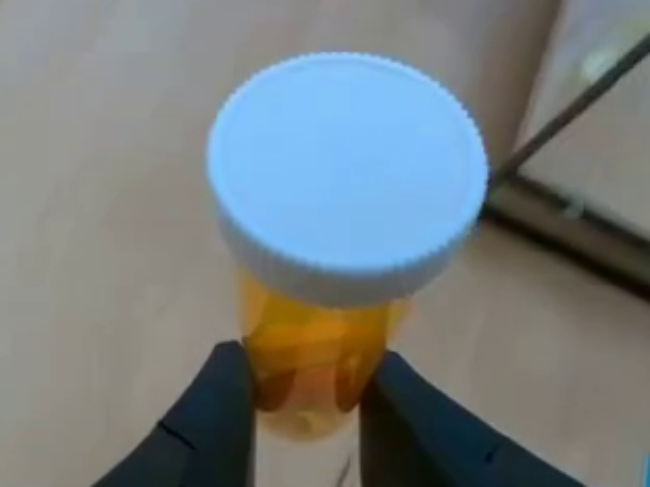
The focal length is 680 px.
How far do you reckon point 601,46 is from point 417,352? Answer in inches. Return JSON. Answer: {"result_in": 6.9}
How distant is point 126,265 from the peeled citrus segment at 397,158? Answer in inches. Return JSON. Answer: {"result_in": null}
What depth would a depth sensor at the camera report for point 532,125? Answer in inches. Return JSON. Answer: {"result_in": 12.5}
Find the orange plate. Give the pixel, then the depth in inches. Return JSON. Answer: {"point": null, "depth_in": null}
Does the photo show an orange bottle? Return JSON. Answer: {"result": true}
